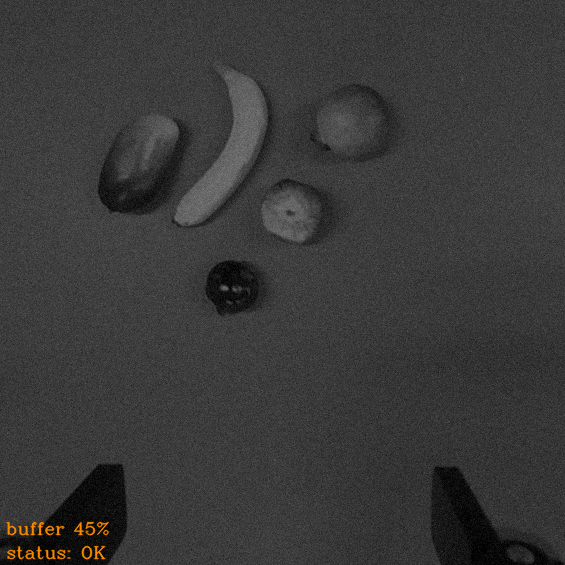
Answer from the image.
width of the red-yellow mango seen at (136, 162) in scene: 6.3 centimetres
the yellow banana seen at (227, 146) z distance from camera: 57.4 centimetres
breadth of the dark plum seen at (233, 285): 6.0 centimetres
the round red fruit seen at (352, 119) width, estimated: 8.0 centimetres
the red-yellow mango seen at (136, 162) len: 11.7 centimetres
